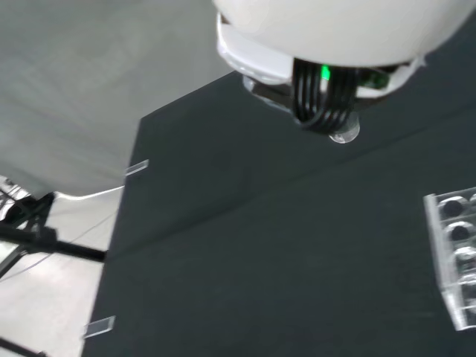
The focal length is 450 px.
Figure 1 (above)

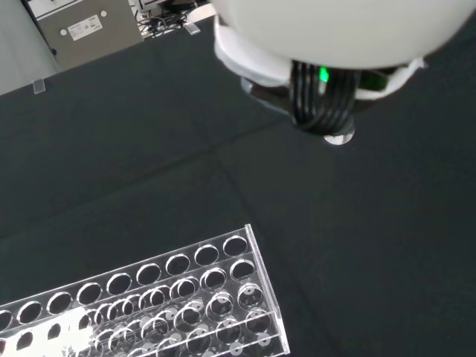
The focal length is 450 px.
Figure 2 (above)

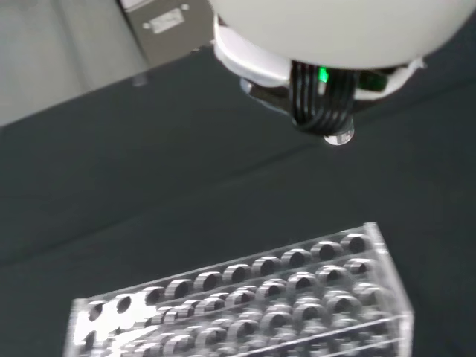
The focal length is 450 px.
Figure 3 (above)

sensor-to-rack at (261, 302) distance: 409 mm.
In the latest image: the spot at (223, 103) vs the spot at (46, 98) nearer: The spot at (223, 103).
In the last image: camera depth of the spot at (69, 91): 1341 mm.
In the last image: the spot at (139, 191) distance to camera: 568 mm.
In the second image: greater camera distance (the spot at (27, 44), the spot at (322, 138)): The spot at (27, 44).
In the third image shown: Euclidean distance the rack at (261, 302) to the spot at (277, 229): 91 mm.
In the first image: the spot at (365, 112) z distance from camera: 576 mm.
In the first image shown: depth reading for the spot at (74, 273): 1778 mm.
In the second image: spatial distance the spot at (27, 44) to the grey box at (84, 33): 567 mm.
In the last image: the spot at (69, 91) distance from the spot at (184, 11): 830 mm.
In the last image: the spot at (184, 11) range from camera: 1976 mm.
